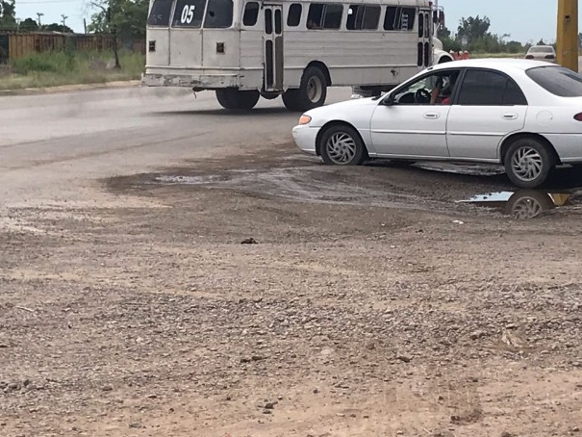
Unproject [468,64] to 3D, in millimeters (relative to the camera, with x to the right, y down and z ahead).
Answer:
(2099, -1820, 13917)

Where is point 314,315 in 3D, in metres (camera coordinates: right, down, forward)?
(0.13, 0.56, 6.84)

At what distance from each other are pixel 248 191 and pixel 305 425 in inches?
305

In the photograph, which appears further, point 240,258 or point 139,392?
point 240,258

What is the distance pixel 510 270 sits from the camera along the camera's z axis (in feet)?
26.2

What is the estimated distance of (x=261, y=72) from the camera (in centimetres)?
2513

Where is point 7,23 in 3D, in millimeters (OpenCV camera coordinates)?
(-16238, -11155, 67958)

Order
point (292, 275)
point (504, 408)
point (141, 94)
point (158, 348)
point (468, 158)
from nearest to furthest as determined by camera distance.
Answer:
point (504, 408), point (158, 348), point (292, 275), point (468, 158), point (141, 94)

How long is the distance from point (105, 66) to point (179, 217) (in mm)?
42994

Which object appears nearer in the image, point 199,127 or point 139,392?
point 139,392

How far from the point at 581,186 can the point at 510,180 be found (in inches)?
34.6

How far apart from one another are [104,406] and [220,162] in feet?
35.2

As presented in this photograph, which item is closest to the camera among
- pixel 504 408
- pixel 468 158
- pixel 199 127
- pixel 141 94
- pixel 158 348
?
pixel 504 408

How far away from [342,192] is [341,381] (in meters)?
7.22

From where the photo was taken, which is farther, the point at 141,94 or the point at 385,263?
the point at 141,94

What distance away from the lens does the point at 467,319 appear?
668 cm

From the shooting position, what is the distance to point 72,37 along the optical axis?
6132 cm

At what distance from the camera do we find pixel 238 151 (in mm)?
17396

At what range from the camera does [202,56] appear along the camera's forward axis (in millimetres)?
24838

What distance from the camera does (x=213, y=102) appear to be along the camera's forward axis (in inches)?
1225

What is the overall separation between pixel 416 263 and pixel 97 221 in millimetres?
3363

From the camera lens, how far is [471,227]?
404 inches

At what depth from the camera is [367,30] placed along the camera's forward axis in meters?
28.1
